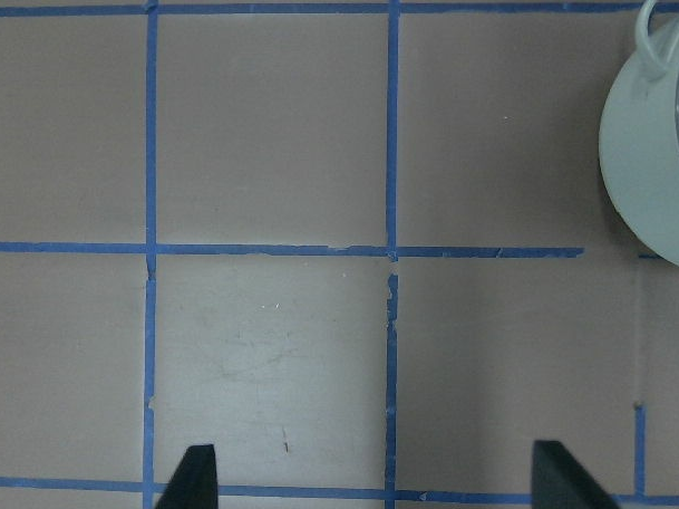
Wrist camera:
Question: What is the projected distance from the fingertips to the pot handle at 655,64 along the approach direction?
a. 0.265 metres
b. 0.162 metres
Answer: a

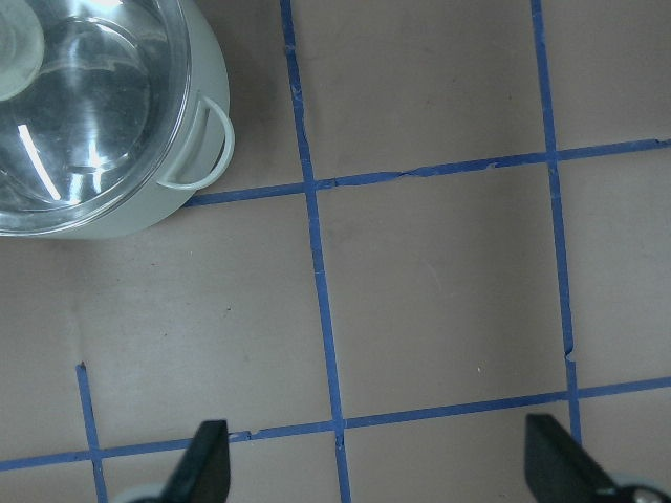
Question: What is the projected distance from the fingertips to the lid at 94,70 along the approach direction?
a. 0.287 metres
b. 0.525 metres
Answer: a

